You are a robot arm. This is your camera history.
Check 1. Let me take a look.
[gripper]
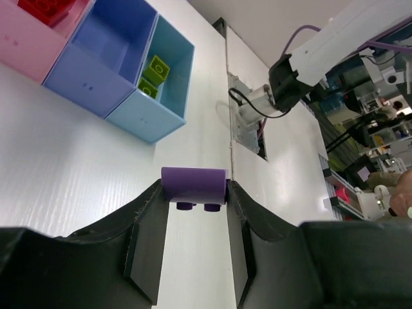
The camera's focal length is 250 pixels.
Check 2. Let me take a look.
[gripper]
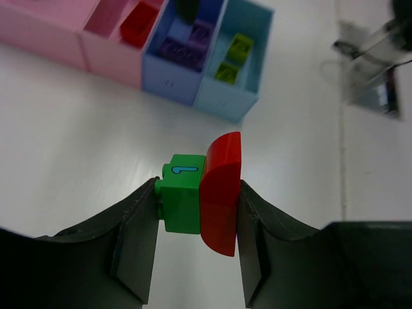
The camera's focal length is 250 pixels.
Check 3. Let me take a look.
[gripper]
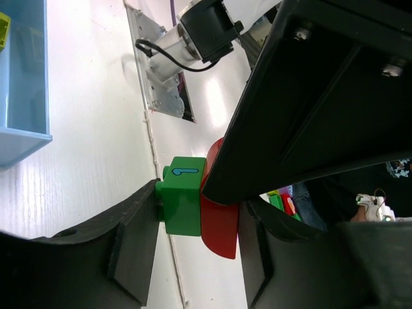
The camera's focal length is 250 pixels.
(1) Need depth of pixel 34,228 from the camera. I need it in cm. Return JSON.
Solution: {"value_cm": 22}
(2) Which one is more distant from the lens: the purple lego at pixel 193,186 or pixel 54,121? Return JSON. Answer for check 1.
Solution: {"value": "pixel 54,121"}
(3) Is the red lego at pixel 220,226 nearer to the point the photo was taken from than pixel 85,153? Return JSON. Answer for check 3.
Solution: {"value": true}
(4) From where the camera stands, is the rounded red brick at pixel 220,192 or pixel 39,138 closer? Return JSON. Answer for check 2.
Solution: {"value": "rounded red brick at pixel 220,192"}
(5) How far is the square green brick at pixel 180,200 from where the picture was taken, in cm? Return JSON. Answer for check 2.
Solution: {"value_cm": 13}
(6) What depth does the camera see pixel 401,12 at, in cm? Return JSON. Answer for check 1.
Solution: {"value_cm": 36}
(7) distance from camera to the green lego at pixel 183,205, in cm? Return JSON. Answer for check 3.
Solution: {"value_cm": 13}
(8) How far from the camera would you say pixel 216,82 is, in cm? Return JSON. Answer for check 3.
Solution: {"value_cm": 66}
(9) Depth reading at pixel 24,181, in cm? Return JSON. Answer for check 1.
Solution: {"value_cm": 23}
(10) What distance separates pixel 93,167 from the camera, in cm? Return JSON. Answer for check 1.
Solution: {"value_cm": 28}
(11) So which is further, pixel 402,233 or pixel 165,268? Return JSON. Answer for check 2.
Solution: {"value": "pixel 165,268"}
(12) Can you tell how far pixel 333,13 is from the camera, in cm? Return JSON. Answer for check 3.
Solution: {"value_cm": 7}
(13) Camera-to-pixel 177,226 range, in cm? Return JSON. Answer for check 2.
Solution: {"value_cm": 14}
